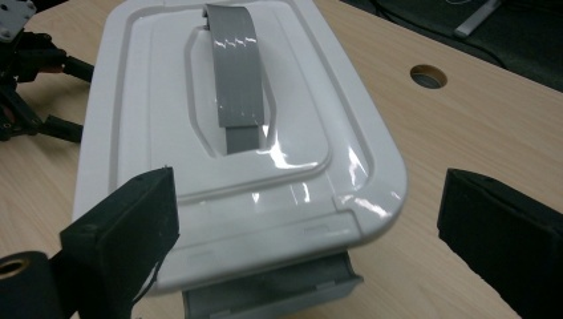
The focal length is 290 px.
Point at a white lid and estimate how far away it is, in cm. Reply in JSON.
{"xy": [282, 202], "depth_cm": 14.3}
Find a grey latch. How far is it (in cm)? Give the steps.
Location: (229, 20)
Opposite edges: (215, 80), (260, 73)
Span in pixels = √((260 − 215)² + (80 − 73)²) = 46 px
True span ≈ 2.4 cm
Depth = focal length × true span / span in pixels = 290 × 2.4 / 46 = 15.1 cm
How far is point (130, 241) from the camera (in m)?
0.065
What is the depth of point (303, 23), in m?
0.234
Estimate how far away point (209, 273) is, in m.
0.124
